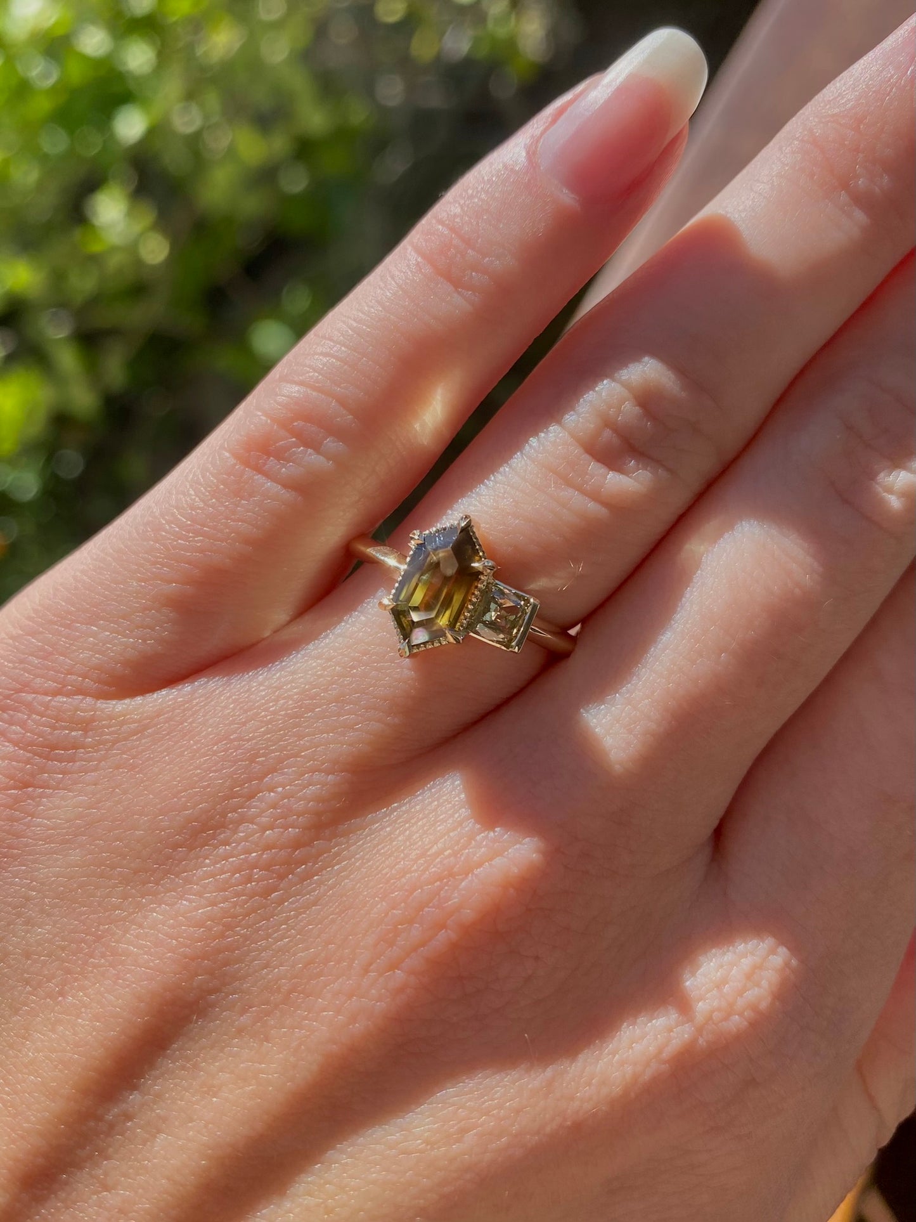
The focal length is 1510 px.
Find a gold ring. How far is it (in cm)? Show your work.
Pixel: (457, 594)
Endpoints: (349, 543), (572, 650)
Size in pixels = sqrt((572 - 349)^2 + (650 - 543)^2) = 247 px
Physical size ≈ 1.8 cm
Distance = focal length * physical size / size in pixels = 1510 * 1.8 / 247 = 11.0 cm
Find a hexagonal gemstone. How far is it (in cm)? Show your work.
Pixel: (438, 588)
Endpoints: (406, 656), (466, 519)
Size in pixels = sqrt((466 - 406)^2 + (656 - 519)^2) = 150 px
Physical size ≈ 1.1 cm
Distance = focal length * physical size / size in pixels = 1510 * 1.1 / 150 = 11.1 cm
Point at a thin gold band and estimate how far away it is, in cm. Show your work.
Pixel: (399, 565)
Endpoints: (352, 540), (574, 648)
Size in pixels = sqrt((574 - 352)^2 + (648 - 540)^2) = 247 px
Physical size ≈ 1.9 cm
Distance = focal length * physical size / size in pixels = 1510 * 1.9 / 247 = 11.6 cm
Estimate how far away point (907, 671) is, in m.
0.116
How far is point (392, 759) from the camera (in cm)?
11.7
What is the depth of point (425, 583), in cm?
10.7
